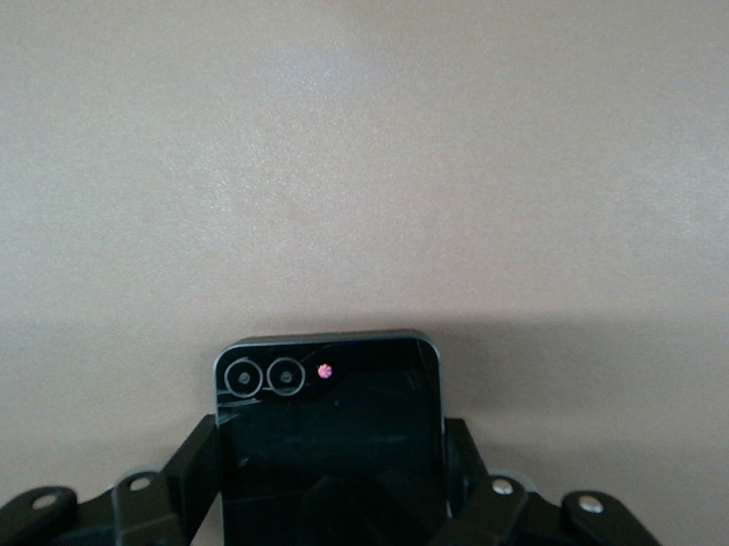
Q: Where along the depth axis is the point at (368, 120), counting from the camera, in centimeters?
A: The depth is 15.3 cm.
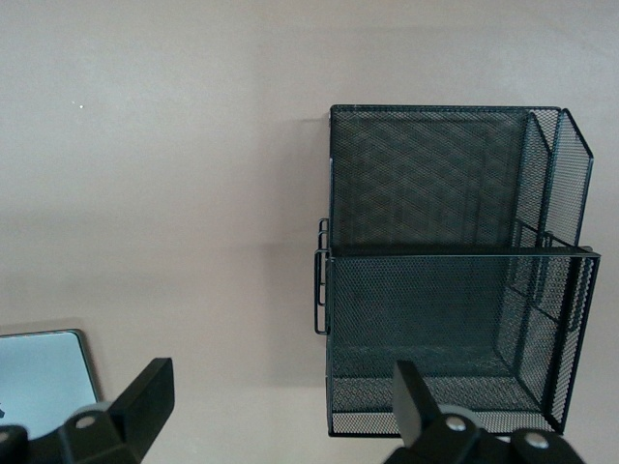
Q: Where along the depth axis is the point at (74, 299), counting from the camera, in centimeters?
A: The depth is 51.1 cm.
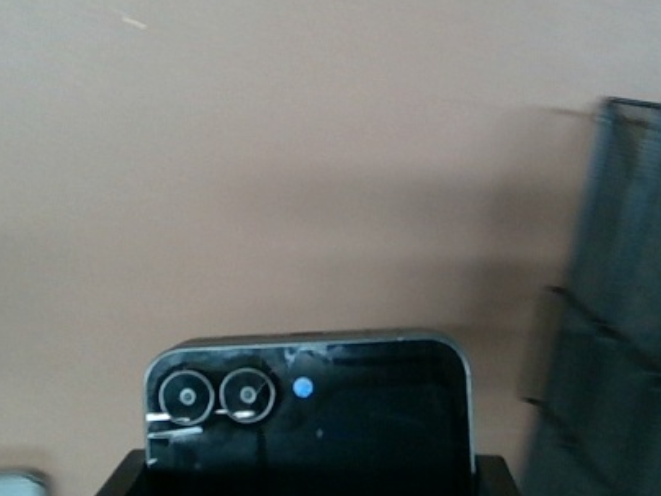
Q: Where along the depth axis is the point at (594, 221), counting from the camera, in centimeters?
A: The depth is 41.7 cm.
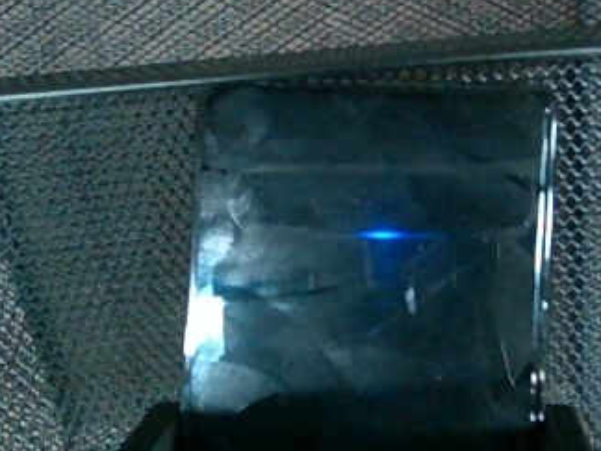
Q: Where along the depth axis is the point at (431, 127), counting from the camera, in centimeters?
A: The depth is 13.9 cm.
